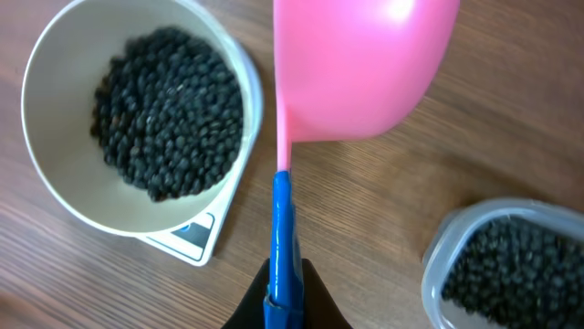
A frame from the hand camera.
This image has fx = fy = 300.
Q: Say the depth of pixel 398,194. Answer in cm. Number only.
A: 28.0
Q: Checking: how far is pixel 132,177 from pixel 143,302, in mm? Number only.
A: 167
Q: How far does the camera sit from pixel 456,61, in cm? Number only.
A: 26.2
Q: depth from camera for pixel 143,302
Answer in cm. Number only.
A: 33.0
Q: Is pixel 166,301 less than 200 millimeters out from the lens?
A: no
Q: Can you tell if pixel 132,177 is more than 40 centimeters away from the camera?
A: no
